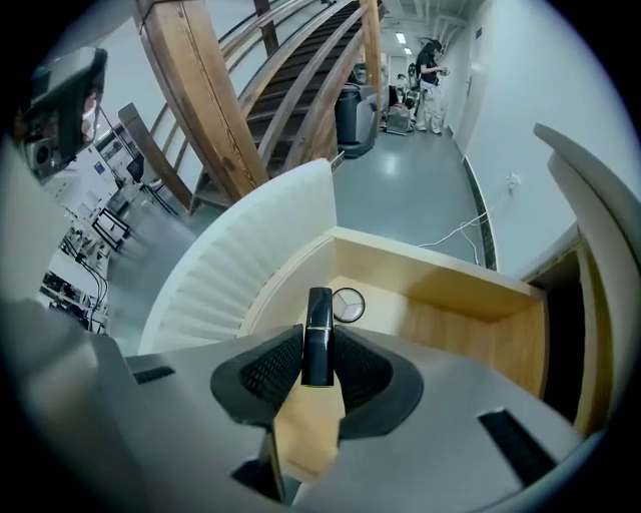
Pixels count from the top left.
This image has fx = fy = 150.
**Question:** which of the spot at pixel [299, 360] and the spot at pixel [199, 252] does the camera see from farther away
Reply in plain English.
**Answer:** As for the spot at pixel [299, 360] and the spot at pixel [199, 252], the farther away is the spot at pixel [299, 360].

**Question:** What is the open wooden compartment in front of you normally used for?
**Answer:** It is a drawer, normally used for storing things.

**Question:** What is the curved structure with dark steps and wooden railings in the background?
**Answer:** A staircase

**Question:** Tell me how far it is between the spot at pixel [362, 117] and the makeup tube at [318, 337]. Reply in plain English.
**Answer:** The direct distance between the spot at pixel [362, 117] and the makeup tube at [318, 337] works out to 179.3cm.

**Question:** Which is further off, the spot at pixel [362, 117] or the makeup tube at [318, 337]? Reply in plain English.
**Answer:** Of the spot at pixel [362, 117] and the makeup tube at [318, 337], the one with the larger depth is the spot at pixel [362, 117].

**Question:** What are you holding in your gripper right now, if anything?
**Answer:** I'm holding a small, shiny black tube with a metallic band, which looks like a lipstick.

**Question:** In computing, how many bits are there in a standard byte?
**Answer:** Eight bits

